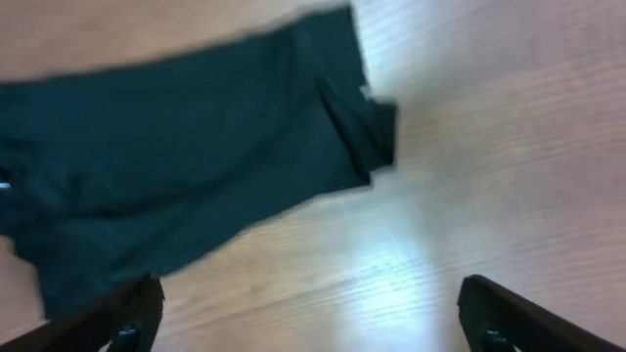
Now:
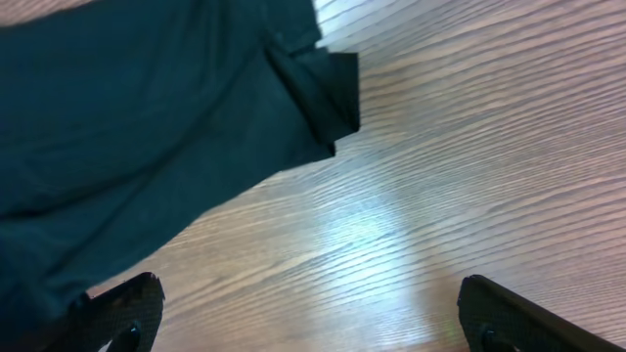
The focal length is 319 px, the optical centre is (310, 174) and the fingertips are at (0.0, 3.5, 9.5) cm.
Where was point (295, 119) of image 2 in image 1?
[339, 152]
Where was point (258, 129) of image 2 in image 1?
[306, 158]
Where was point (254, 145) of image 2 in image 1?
[301, 171]
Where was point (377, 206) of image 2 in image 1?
[406, 238]
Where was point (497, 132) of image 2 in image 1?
[518, 175]
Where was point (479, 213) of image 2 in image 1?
[502, 248]
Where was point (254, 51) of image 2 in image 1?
[311, 94]
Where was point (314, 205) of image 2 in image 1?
[349, 232]
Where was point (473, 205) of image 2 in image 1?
[497, 241]
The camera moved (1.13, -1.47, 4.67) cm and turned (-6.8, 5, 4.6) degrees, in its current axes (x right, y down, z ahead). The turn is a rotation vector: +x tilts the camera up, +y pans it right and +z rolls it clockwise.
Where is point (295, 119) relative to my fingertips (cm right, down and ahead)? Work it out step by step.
In image 1: (339, 152)
Lens distortion: small
Corrected for the turn = (339, 152) rotated by (6.8, -5, -4.6) degrees = (308, 112)
Disparity in x = 308 - 295 = 13 px
Pixels from centre = 308 - 310 = -2 px
Depth = (focal length * move right - pixels from centre * move ahead) / disparity = (319 * 1.13 - (-2) * 4.67) / 13 = (360.47 - (-9.34)) / 13 = 369.81 / 13 = 28.4 cm
Right of the camera = (x - centre x) * depth / focal length = (295 - 310) * 28.4 / 319 = -1.3 cm
Down from the camera = (y - centre y) * depth / focal length = (119 - 174) * 28.4 / 319 = -4.9 cm
Offset = (right, down, depth) - fingertips = (-1.3, -4.9, 28.4) - (0.0, 3.5, 9.5) = (-1.3, -8.4, 18.9) cm
Between the fingers? no
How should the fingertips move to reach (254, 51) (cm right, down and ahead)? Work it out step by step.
In image 1: (311, 94)
Lens distortion: small
Corrected for the turn = (311, 94) rotated by (6.8, -5, -4.6) degrees = (274, 53)
Disparity in x = 274 - 254 = 20 px
Pixels from centre = 274 - 310 = -36 px
Depth = (focal length * move right - pixels from centre * move ahead) / disparity = (319 * 1.13 - (-36) * 4.67) / 20 = (360.47 - (-168.12)) / 20 = 528.59 / 20 = 26.4 cm
Right of the camera = (x - centre x) * depth / focal length = (254 - 310) * 26.4 / 319 = -4.6 cm
Down from the camera = (y - centre y) * depth / focal length = (51 - 174) * 26.4 / 319 = -10.2 cm
Offset = (right, down, depth) - fingertips = (-4.6, -10.2, 26.4) - (0.0, 3.5, 9.5) = (-4.6, -13.7, 16.9) cm
Between the fingers? no
